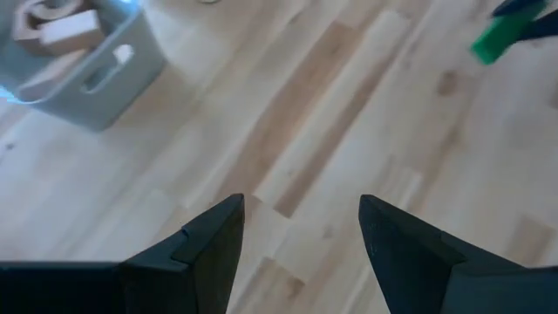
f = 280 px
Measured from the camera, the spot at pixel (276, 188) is 11.3 inches away.
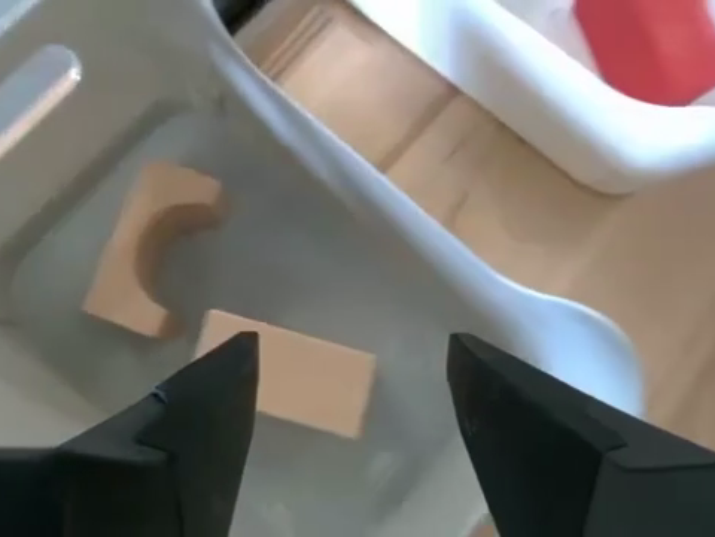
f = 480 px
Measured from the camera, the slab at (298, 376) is 6.6 inches away.
